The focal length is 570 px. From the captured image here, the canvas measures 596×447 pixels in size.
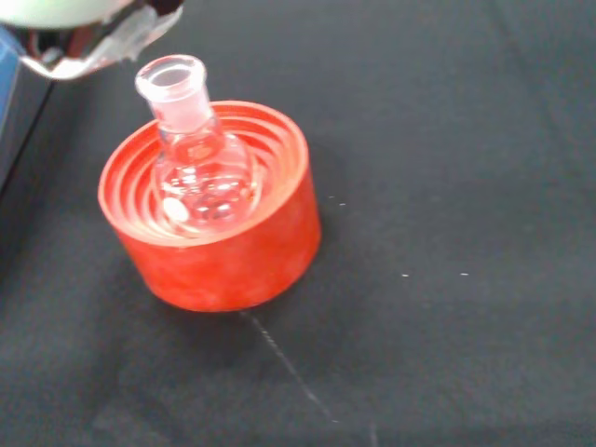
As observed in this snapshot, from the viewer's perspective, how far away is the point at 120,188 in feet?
0.851

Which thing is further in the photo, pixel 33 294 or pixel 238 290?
pixel 33 294

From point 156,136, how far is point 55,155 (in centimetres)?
10.6

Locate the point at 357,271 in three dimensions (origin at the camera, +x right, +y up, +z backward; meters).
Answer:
(0.027, -0.022, -0.265)

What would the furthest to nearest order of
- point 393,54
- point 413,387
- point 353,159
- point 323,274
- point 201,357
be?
point 393,54 → point 353,159 → point 323,274 → point 201,357 → point 413,387

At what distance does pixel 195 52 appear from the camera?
412mm

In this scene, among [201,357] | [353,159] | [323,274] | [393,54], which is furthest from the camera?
[393,54]

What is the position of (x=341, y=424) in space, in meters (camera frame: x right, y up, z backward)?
(0.016, -0.076, -0.217)

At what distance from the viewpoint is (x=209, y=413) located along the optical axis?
0.227m

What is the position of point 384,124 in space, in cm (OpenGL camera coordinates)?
(4.9, 5.9, -33.3)

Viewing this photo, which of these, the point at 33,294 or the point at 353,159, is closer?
the point at 33,294

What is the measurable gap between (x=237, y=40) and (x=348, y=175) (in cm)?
16.7

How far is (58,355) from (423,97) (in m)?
0.243

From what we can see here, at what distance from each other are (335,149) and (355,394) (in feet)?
0.486

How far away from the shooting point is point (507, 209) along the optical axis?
0.910 ft

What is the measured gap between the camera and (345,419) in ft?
0.715

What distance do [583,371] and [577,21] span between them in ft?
0.843

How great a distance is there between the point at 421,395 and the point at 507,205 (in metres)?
0.110

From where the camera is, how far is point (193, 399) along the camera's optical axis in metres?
0.232

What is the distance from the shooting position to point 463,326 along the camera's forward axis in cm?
23.8

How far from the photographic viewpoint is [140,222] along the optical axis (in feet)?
0.820

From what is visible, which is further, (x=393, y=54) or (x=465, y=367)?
(x=393, y=54)

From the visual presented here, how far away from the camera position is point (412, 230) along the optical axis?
0.277m
